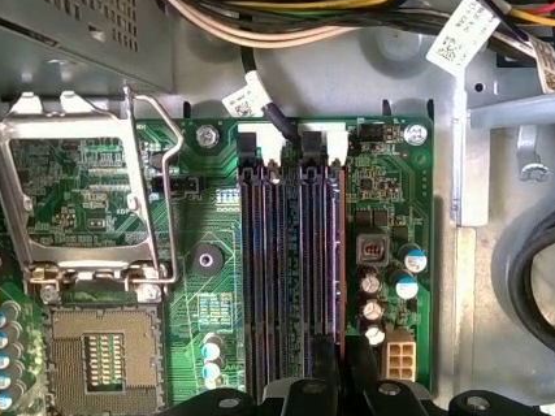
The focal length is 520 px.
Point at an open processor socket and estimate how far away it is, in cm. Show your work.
Position in the image: (103, 363)
Edges: (51, 363), (162, 361)
Span in pixels = sqrt((162 - 51)^2 + (363 - 361)^2) = 111 px
Physical span ≈ 4.0 cm
Depth = focal length * physical span / span in pixels = 520 * 4.0 / 111 = 18.7 cm
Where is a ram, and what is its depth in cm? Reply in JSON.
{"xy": [342, 252], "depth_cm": 16.3}
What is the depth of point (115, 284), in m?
0.181
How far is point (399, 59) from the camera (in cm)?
18.8
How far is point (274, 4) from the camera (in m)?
0.173
